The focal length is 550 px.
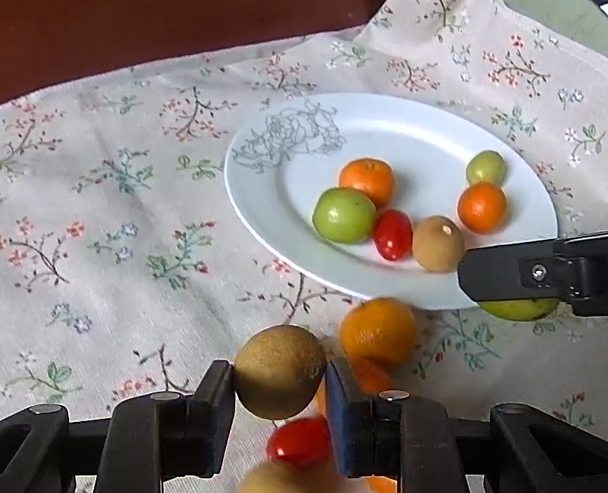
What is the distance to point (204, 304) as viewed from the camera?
0.255 metres

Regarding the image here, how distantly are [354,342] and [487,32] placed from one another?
1.006 ft

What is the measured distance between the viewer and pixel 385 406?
0.108m

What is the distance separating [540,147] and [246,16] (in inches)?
10.06

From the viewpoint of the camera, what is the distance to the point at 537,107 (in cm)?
40.1

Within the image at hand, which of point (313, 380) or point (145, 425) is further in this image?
point (313, 380)

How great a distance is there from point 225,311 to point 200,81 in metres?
0.213

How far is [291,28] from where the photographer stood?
0.444m

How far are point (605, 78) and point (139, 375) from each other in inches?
13.91

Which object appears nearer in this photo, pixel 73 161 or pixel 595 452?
pixel 595 452

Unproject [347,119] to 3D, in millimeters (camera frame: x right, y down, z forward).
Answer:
(31, -89, 376)

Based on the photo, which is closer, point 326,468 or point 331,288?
point 326,468

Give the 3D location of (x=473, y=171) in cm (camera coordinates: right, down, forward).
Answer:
(10.7, -4.7, 33.2)

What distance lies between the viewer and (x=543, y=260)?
0.148 metres

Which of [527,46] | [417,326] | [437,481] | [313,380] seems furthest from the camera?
[527,46]

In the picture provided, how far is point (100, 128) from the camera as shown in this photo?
0.345 m

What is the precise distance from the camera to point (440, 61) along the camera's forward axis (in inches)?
18.17

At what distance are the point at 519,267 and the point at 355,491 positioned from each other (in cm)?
10.6

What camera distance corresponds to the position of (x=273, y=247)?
268mm

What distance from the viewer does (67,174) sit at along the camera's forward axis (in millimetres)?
312

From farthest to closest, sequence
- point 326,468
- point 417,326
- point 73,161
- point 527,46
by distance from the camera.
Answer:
point 527,46
point 73,161
point 417,326
point 326,468

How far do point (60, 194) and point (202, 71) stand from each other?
0.168 metres

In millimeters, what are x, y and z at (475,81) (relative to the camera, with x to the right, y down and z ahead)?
(148, -141, 440)
